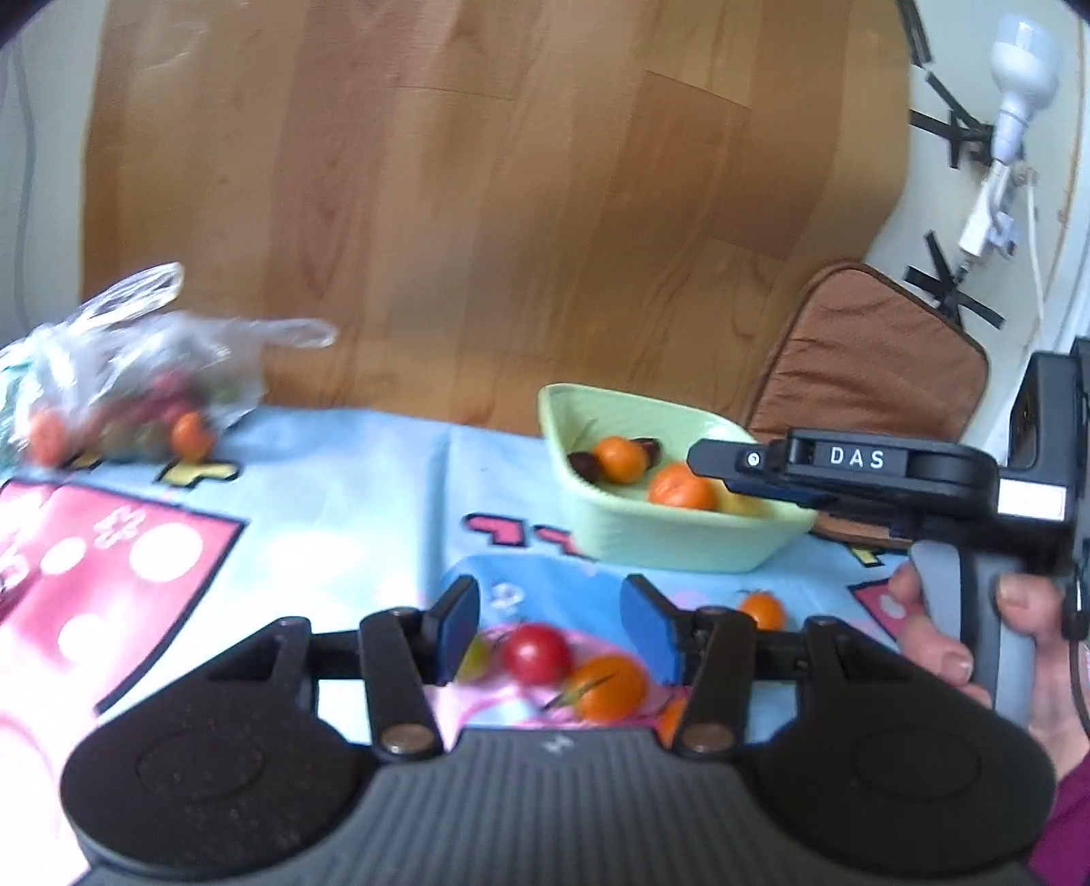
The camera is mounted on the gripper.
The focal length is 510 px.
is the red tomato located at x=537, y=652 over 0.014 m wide Yes
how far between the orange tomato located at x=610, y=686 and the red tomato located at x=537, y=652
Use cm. 3.3 cm
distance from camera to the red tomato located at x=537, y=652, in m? 0.198 m.
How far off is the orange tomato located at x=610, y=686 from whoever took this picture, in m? Depth: 0.188 m.
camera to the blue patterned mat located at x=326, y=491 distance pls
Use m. The blue patterned mat located at x=326, y=491 sits about 0.282 m away.
